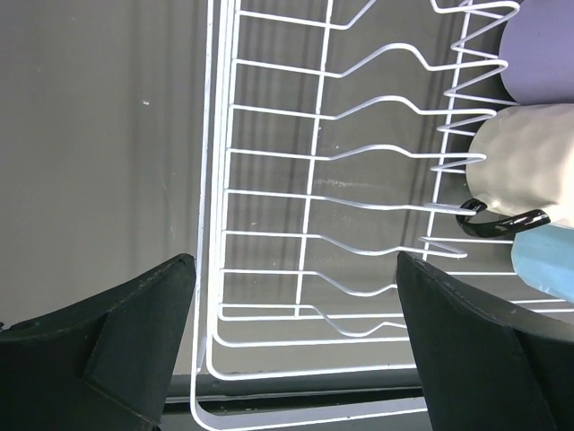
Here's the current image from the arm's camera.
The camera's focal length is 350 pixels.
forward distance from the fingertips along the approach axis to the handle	6.3 centimetres
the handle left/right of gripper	right
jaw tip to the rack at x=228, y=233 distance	14.2 centimetres
